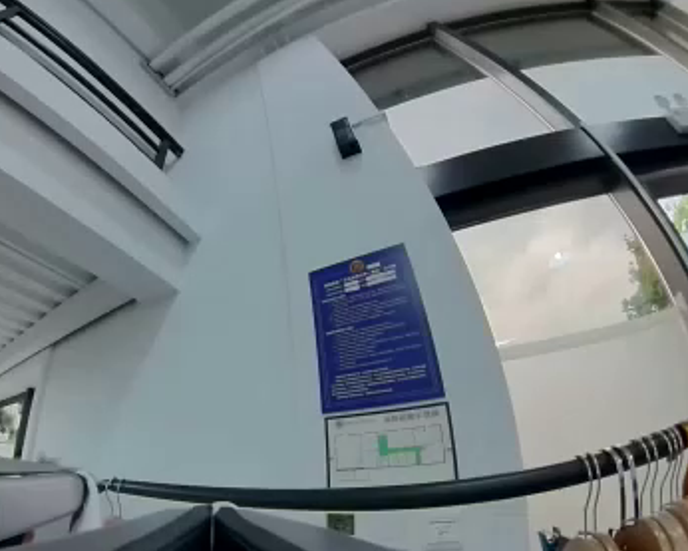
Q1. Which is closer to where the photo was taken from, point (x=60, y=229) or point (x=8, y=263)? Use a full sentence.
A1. Looking at point (x=60, y=229) and point (x=8, y=263), the camera sits closer to point (x=60, y=229).

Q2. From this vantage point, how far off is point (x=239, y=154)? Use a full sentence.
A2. Point (x=239, y=154) is at a depth of 1587 mm.

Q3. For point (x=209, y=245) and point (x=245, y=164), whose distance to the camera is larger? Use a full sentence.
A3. Between point (x=209, y=245) and point (x=245, y=164), the object deeper in the scene is point (x=245, y=164).

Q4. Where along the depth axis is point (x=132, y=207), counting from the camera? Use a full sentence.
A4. From the lens, point (x=132, y=207) is about 1069 mm away.

